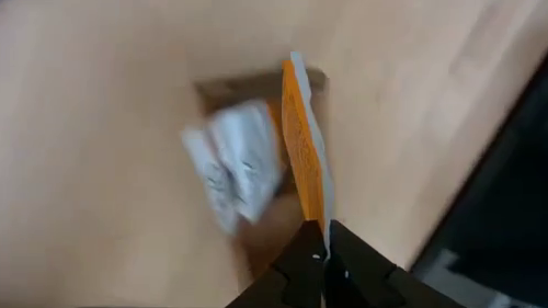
> what is distance of the point at (89, 87) to the camera
0.227m
> What's the camera's distance to the point at (47, 150)?
0.230m
> How far is the point at (96, 277) from me, looking through this camera?
0.268m
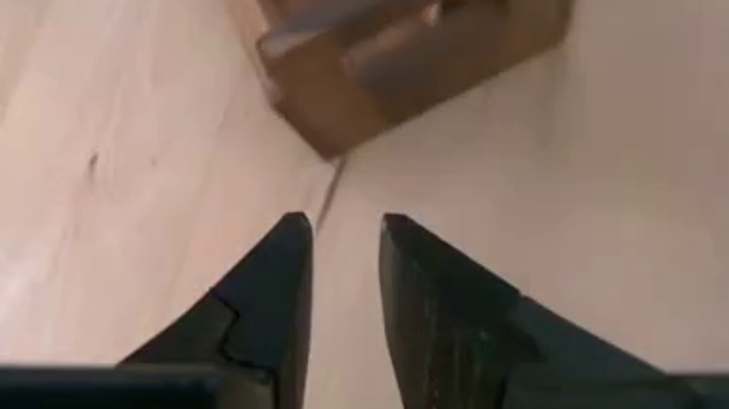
> what is distance of the point at (477, 153) to the camera
0.179m
> What's the camera's distance to the point at (483, 201)?
0.175m
> How far is the point at (494, 94) from me, looking through this camera?
0.181m
